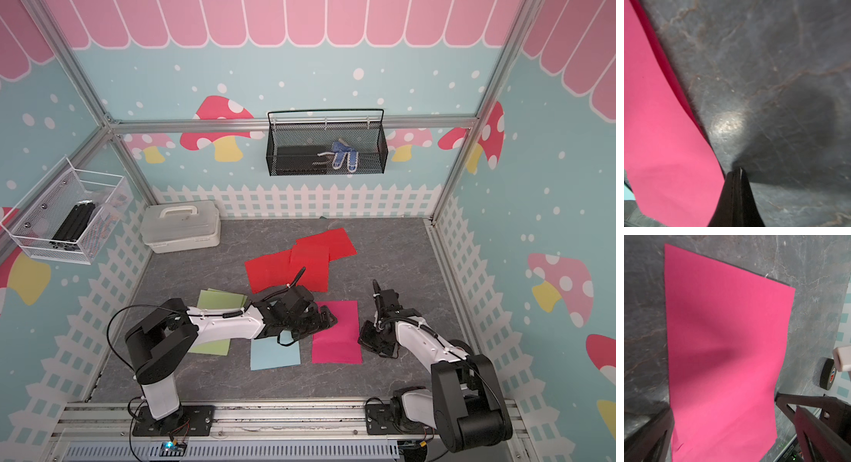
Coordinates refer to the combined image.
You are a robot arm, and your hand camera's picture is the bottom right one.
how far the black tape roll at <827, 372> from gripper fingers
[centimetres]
37.2 centimeters

